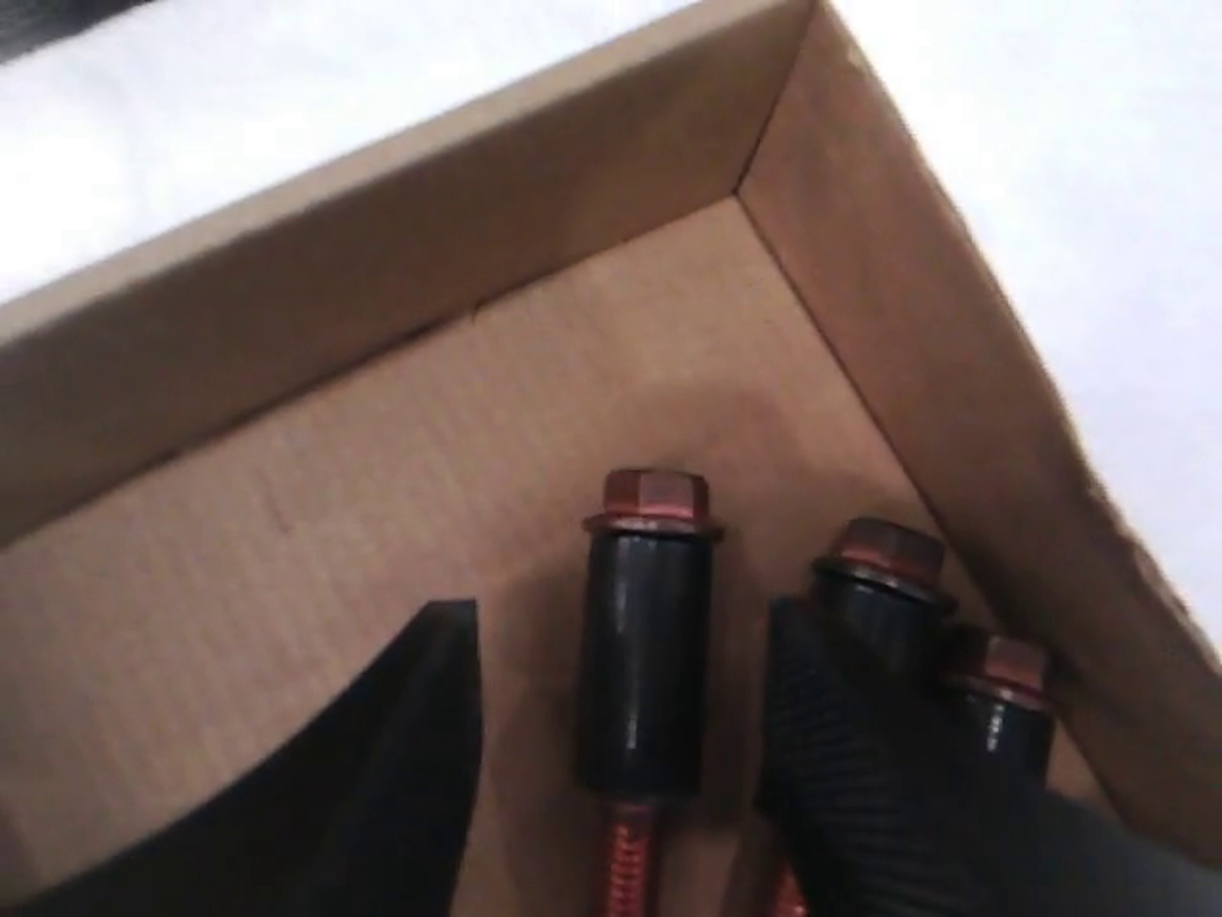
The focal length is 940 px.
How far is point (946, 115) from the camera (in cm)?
16.4
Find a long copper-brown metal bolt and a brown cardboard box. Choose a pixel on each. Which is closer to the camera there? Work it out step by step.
Long copper-brown metal bolt: pixel (655, 533), depth ≈ 12.9 cm
Brown cardboard box: pixel (680, 249), depth ≈ 15.4 cm
Depths: 12.9 < 15.4
Closer to the camera: long copper-brown metal bolt
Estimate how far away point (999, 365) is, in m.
0.114
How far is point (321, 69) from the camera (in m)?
0.152
